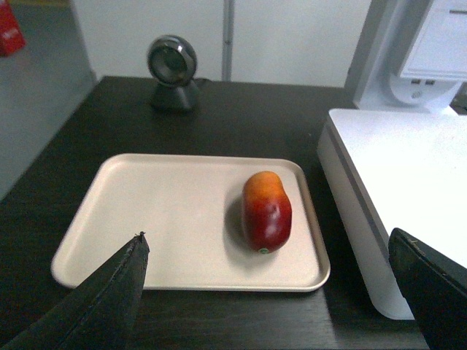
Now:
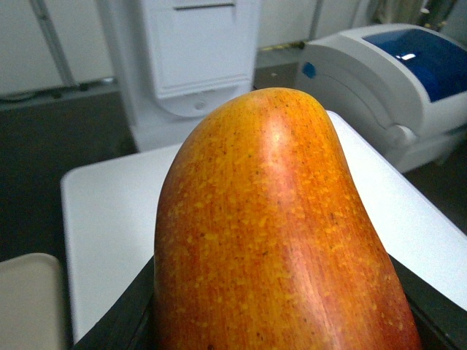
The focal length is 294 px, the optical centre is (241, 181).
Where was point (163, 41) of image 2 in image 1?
[428, 34]
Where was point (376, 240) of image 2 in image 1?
on the gripper
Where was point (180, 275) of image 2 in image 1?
on the gripper
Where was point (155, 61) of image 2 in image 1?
[413, 48]
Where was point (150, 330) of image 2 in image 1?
on the gripper
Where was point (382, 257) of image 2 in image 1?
on the gripper
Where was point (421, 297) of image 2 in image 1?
on the gripper
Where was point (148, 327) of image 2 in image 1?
on the gripper
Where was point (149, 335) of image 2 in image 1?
on the gripper
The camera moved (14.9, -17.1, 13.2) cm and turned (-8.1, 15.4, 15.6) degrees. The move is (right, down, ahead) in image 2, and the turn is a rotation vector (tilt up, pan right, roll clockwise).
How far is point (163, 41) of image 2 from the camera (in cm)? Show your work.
Same point in image 1: (428, 34)
Lens distortion: small
With the camera's turn undone = (428, 34) rotated by (8.1, -15.4, -15.6) degrees = (295, -37)
Parallax in x = 295 - 163 = 132 px
Pixels from centre = 295 - 241 = 54 px
Depth = (focal length * move right - pixels from centre * move ahead) / parallax = (294 * 14.9 - 54 * 13.2) / 132 = (4380.6 - 712.8) / 132 = 3667.8 / 132 = 27.8 cm
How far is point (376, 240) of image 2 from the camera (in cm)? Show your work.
Same point in image 1: it moves with the camera, so can't triangulate
Depth by eye ≈ 7.0 cm
